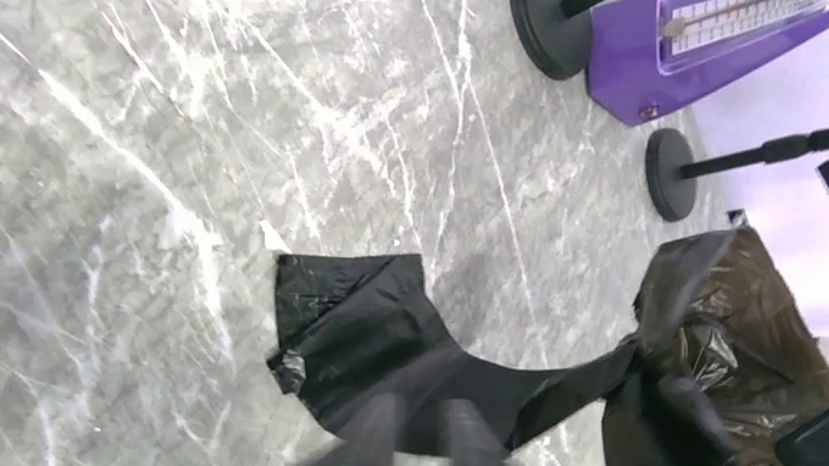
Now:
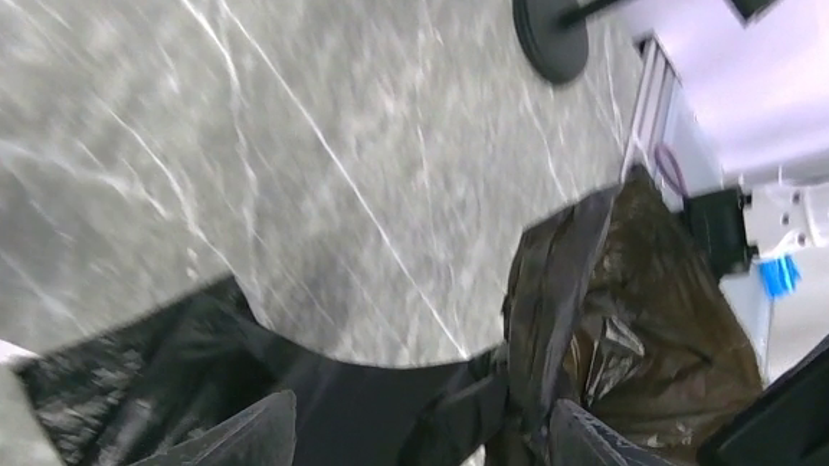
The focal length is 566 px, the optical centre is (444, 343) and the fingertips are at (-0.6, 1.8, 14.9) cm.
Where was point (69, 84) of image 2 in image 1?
[369, 90]
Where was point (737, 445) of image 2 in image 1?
[812, 438]
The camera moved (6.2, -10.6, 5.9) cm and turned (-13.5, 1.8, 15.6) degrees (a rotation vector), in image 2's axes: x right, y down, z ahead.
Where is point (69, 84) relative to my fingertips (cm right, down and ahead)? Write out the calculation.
Same point in image 1: (369, 90)
Lens distortion: small
With the camera's turn undone = (369, 90) rotated by (13.5, -1.8, -15.6) degrees = (243, -54)
Shift in x = 243 - 69 = 174 px
Pixels from centre = 243 - 444 = -201 px
Depth = (focal length * move right - pixels from centre * move ahead) / shift = (566 * 6.2 - (-201) * 5.9) / 174 = (3509.2 - (-1185.9)) / 174 = 4695.1 / 174 = 27.0 cm
Right of the camera ≈ -18.2 cm
Down from the camera ≈ -12.6 cm
Offset = (right, down, depth) - fingertips = (-18.2, -12.6, 27.0) - (-0.6, 1.8, 14.9) = (-17.6, -14.4, 12.1) cm
If I closed now, would that point be between the fingertips? no
